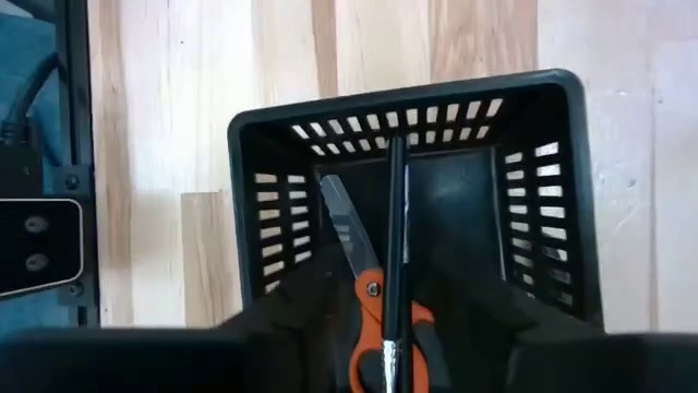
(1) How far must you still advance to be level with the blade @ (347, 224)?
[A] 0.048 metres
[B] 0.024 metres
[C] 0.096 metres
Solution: [A] 0.048 metres
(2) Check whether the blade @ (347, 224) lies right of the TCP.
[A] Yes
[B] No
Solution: [B] No
